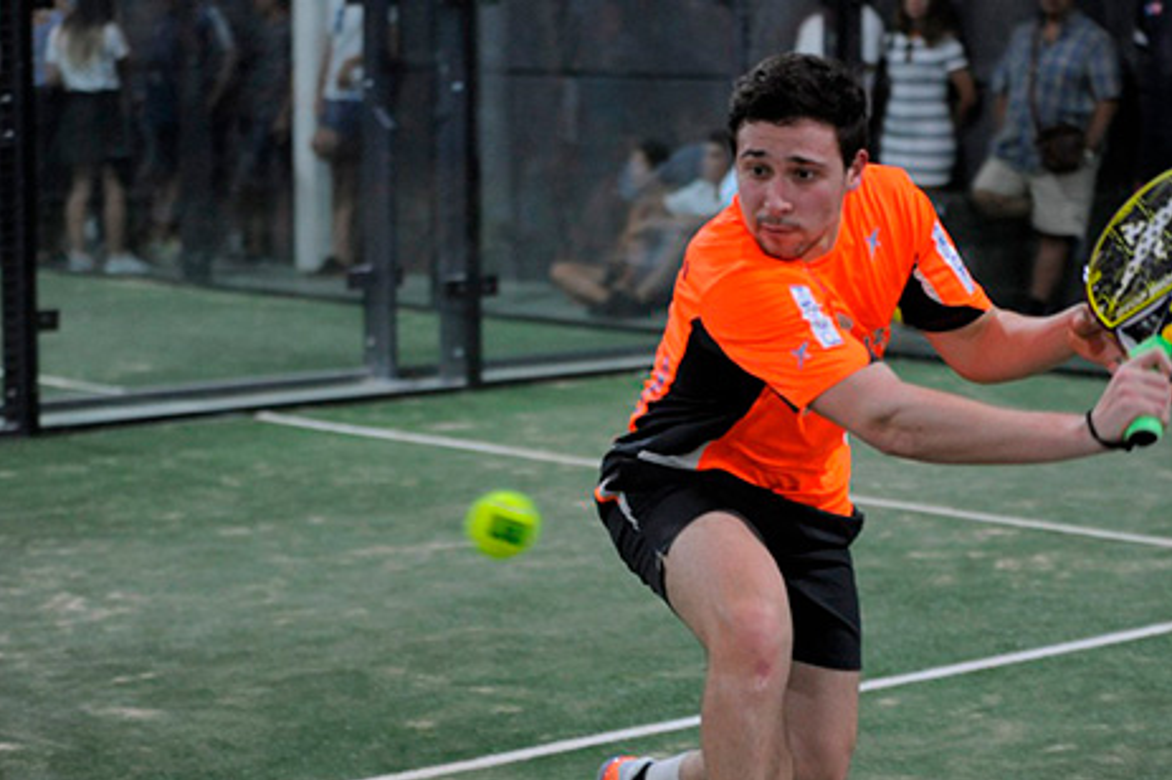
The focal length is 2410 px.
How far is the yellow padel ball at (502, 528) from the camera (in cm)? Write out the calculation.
Endpoints: (464, 524), (540, 524)
Physical size ≈ 21.3 cm
Apparent size = 540 - 464 = 76 px
Depth = focal length * physical size / apparent size = 2410 * 21.3 / 76 = 675.4 cm
